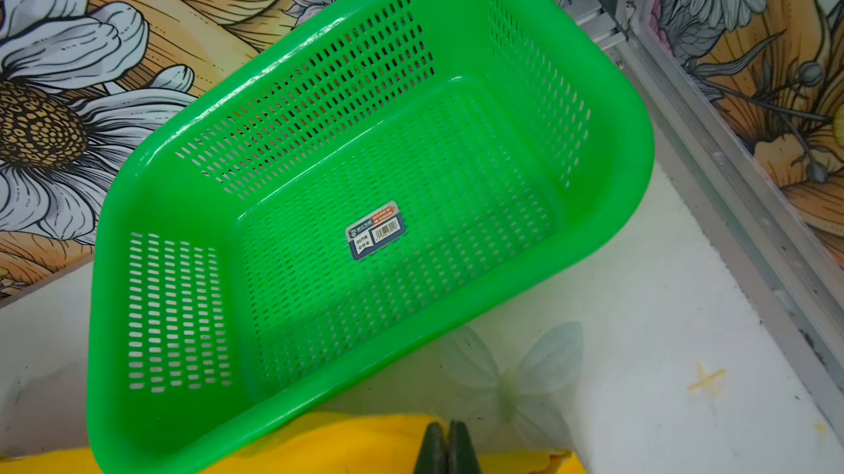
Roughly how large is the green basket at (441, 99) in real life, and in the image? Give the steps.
Actual span ≈ 37.3 cm
Opposite edges: (90, 331), (598, 49)
Span in pixels = √((598 - 90)² + (331 - 49)²) = 581 px
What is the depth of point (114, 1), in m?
0.247
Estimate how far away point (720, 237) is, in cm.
23.8
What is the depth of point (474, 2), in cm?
25.8
